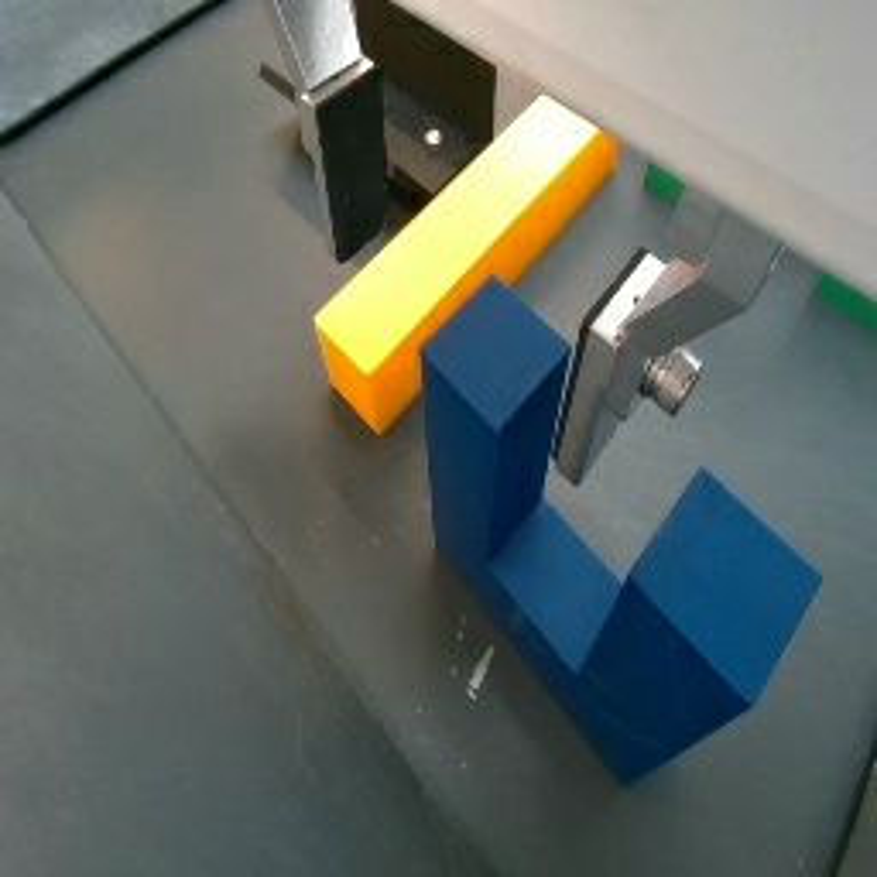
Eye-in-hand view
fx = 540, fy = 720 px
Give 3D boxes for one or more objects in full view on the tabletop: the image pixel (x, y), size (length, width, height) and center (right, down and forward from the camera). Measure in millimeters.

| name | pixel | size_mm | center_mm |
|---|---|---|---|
| blue U-shaped block | [652, 662] | [97, 32, 101] | [41, 31, 174] |

